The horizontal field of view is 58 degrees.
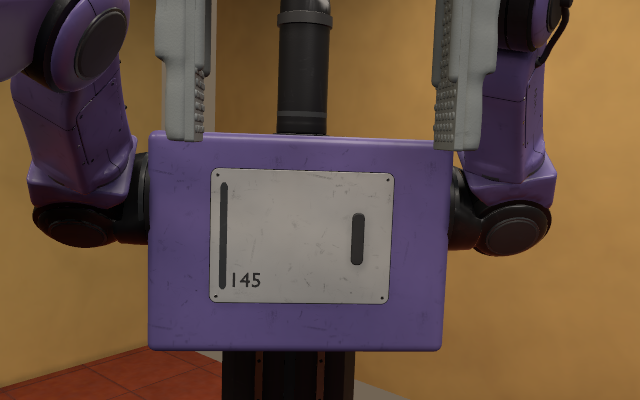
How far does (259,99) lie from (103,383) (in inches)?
69.34

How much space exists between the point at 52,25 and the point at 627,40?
89.06 inches

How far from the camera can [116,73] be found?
0.495 metres

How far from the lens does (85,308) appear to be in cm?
312.6

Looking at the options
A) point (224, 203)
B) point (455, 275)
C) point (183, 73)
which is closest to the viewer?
point (183, 73)

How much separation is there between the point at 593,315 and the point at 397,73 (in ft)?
4.525

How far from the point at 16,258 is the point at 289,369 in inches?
96.28

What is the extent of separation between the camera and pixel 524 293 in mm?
2454

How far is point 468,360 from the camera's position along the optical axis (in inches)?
103.97

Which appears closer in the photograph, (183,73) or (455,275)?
(183,73)

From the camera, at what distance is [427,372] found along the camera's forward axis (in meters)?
2.784

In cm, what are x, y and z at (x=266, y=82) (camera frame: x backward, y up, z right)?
(-336.5, 68.5, -31.2)

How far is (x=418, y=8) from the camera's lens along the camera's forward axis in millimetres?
2697

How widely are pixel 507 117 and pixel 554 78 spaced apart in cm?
196.7

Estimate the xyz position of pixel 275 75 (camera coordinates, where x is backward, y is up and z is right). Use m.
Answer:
(-3.315, 0.715, -0.256)

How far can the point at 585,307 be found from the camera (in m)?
2.298

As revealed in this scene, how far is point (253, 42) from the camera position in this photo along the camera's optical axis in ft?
11.201

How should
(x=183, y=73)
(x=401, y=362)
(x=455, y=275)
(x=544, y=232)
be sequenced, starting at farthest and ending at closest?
(x=401, y=362) → (x=455, y=275) → (x=544, y=232) → (x=183, y=73)

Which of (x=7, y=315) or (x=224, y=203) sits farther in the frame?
(x=7, y=315)

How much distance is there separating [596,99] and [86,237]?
6.934ft

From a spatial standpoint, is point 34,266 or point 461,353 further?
point 34,266

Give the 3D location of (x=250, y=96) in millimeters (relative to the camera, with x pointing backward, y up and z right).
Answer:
(-3458, 620, -417)

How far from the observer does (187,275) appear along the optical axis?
0.626 m
